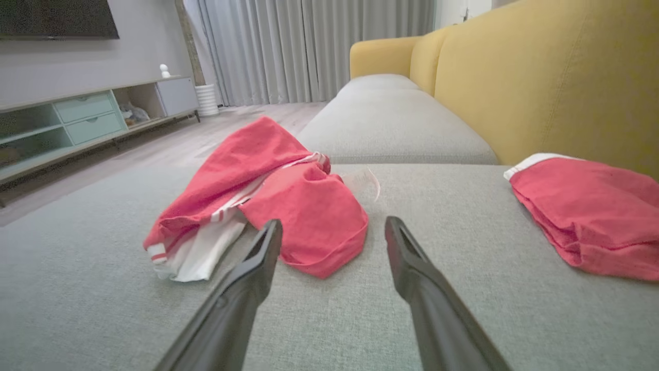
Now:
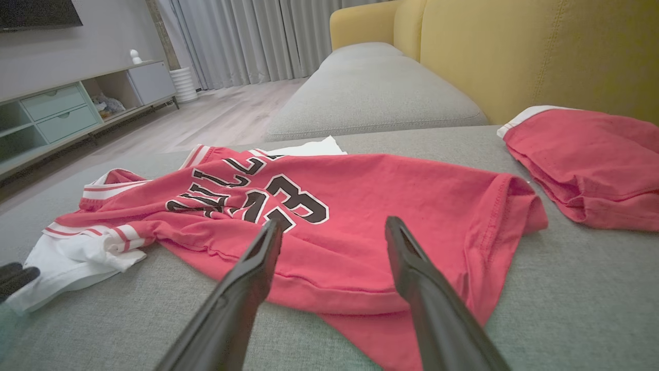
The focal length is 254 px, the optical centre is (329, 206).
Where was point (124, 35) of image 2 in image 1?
[156, 51]
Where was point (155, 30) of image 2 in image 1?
[186, 48]
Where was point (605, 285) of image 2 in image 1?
[595, 327]
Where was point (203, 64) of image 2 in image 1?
[227, 82]
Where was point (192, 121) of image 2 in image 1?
[212, 135]
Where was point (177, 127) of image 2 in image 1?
[197, 139]
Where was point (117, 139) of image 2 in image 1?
[138, 146]
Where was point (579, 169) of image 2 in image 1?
[578, 216]
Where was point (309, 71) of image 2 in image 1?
[326, 97]
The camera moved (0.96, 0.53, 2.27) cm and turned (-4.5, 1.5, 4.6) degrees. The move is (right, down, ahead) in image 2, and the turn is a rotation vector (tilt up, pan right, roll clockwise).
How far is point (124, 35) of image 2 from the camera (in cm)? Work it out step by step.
Same point in image 1: (156, 51)
Lens distortion: too large to triangulate
Estimated depth: about 246.1 cm
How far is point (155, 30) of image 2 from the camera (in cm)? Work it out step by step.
Same point in image 1: (186, 48)
Lens distortion: too large to triangulate
Estimated depth: about 284.6 cm
